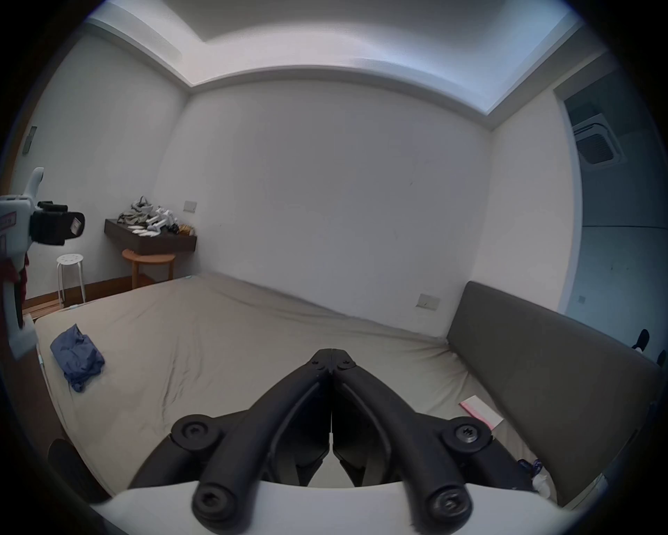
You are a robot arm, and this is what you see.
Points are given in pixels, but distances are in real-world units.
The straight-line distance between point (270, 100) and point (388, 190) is 134 centimeters.
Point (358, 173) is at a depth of 130 centimeters.
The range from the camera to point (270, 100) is 128 centimeters.
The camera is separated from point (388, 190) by 130 centimeters.
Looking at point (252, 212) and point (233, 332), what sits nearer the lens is point (233, 332).
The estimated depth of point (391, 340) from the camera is 117 centimeters.
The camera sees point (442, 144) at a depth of 120 centimeters.
